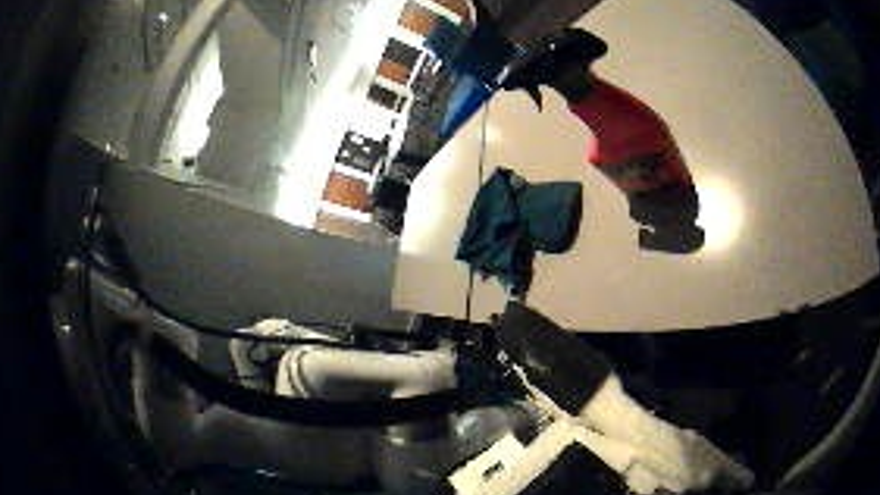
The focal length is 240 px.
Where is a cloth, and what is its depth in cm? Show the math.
Pixel: (518, 217)
Edges: (502, 282), (537, 185)
Size in pixels = √((537 - 502)² + (282 - 185)²) = 103 px
Real size ≈ 22.2 cm
Depth = focal length · real size / size in pixels = 240 · 22.2 / 103 = 51.7 cm
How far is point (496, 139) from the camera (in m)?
0.767
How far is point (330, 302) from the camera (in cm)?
205.4
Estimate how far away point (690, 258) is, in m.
0.238
